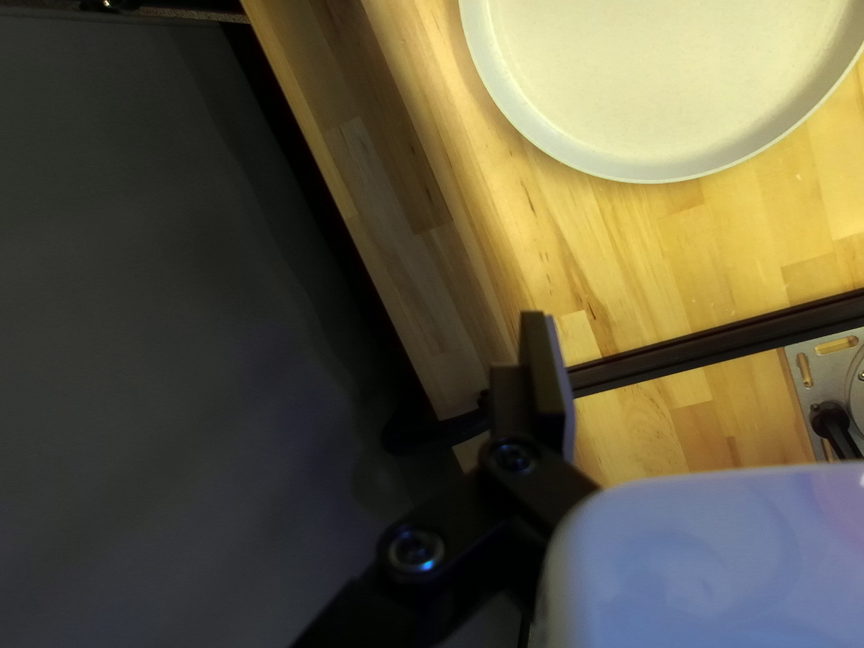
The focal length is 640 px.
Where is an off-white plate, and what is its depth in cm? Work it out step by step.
Pixel: (652, 89)
Edge pixels: (488, 91), (831, 91)
Span in pixels = 831 - 488 = 343 px
Physical span ≈ 21.4 cm
Depth = focal length · physical span / span in pixels = 640 · 21.4 / 343 = 39.9 cm
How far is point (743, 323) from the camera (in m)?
0.468
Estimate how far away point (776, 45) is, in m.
0.395
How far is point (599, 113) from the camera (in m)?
0.430
